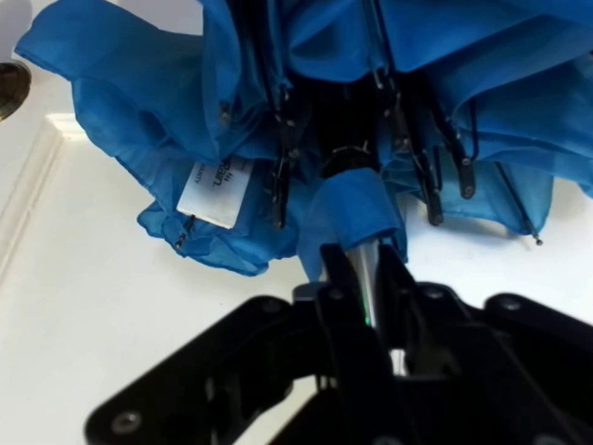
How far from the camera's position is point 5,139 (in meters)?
0.353

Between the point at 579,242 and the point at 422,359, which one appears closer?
the point at 422,359

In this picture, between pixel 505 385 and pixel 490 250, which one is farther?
pixel 490 250

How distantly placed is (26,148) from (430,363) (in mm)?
351

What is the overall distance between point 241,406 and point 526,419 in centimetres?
6.1

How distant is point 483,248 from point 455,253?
1.6cm

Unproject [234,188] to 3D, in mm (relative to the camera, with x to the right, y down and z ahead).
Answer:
(-27, -15, 197)

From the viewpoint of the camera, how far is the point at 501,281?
0.268 m

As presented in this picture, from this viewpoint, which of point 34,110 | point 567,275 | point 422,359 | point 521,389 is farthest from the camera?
point 34,110

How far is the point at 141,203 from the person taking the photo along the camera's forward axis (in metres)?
0.319

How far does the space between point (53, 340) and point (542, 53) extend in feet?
0.986

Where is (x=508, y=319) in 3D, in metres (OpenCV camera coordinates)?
(0.053, 0.025, 0.117)

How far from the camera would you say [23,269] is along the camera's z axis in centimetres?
31.0

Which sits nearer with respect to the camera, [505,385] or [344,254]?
[505,385]

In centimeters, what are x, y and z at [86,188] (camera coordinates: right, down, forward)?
(-15.8, -2.6, 33.3)

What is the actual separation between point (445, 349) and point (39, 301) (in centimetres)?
28.7

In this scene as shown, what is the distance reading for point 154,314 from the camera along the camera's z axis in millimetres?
282

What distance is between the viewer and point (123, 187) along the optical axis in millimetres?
328

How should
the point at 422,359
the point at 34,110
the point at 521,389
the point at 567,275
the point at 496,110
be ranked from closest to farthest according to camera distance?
the point at 521,389 < the point at 422,359 < the point at 496,110 < the point at 567,275 < the point at 34,110

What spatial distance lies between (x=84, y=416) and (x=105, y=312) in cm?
6.2

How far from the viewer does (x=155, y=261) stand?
297 mm

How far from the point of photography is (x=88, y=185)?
1.096ft

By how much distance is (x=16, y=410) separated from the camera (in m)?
0.269
